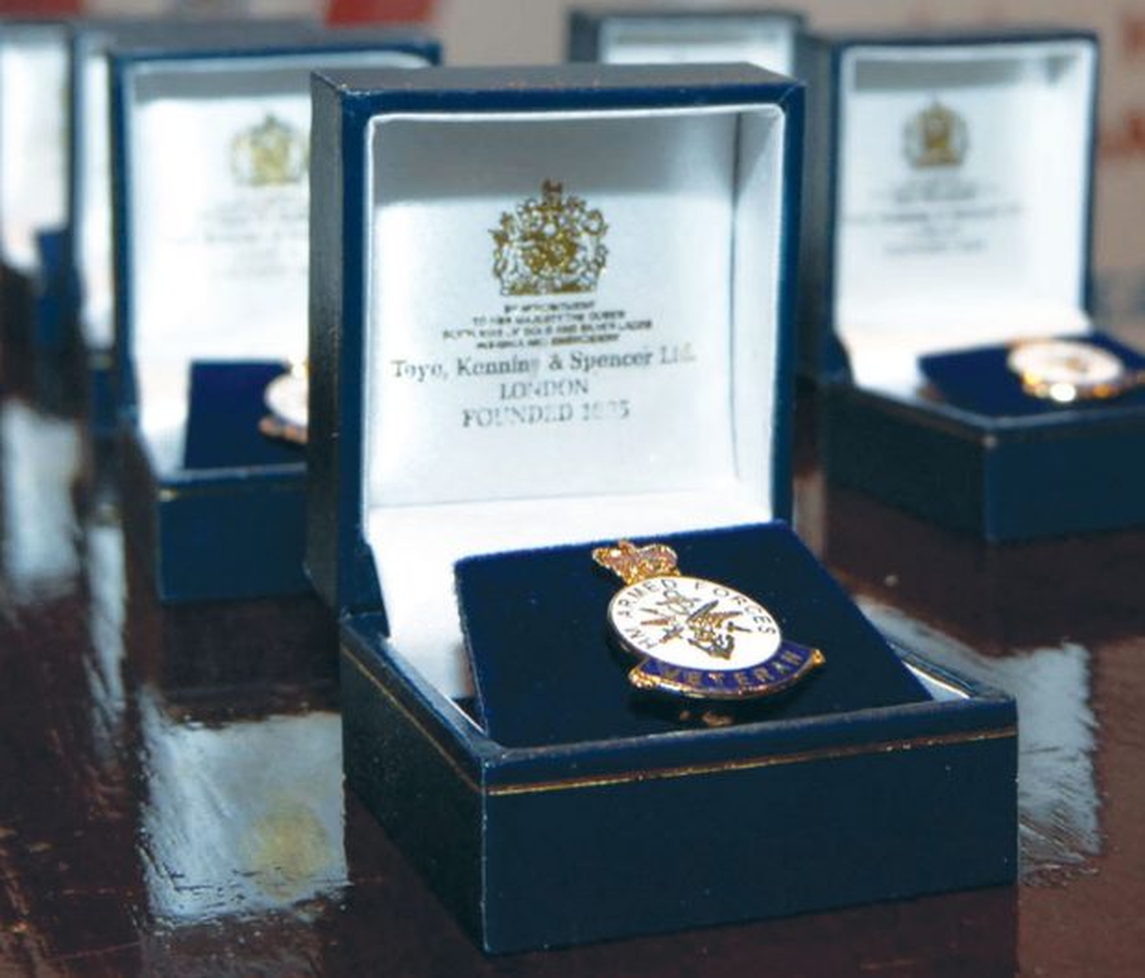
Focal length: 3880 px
Which is the bigger of the two objects in reality, the box base at 673,814 or the blue velvet cushion at 586,672? Reply in plain English.
Comparing the real dimensions of the box base at 673,814 and the blue velvet cushion at 586,672, the bigger is the box base.
Which is the bigger of the two objects in reality, the white enamel oval at 695,624 or the navy blue box at 573,471? Reply in plain English.
When the white enamel oval at 695,624 is compared to the navy blue box at 573,471, the one with the greater longest dimension is the navy blue box.
To grasp the open box lid at 542,320, what opening width is needed? Reply in plain English.
The physical width of the open box lid at 542,320 comes out to 63 mm.
Would a 40 mm slot accommodate the navy blue box at 573,471 widthwise?
No.
